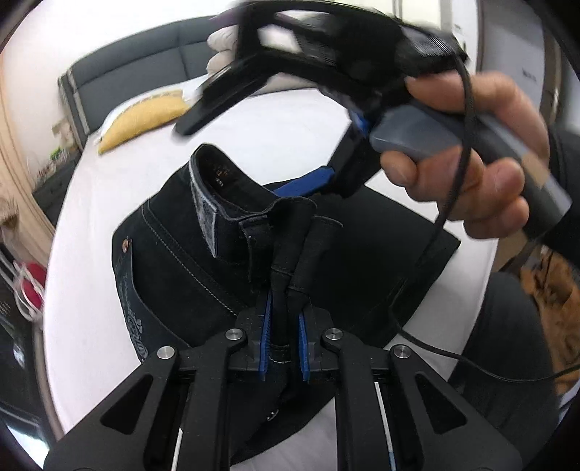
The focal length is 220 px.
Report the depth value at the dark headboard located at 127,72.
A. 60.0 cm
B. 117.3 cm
B. 117.3 cm
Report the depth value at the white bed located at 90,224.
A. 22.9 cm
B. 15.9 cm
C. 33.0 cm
C. 33.0 cm
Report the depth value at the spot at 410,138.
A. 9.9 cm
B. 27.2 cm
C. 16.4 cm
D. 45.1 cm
A. 9.9 cm
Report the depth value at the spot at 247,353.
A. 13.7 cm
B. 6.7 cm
B. 6.7 cm
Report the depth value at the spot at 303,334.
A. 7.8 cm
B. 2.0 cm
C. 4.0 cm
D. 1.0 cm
A. 7.8 cm
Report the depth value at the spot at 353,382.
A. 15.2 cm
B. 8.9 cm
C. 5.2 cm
C. 5.2 cm
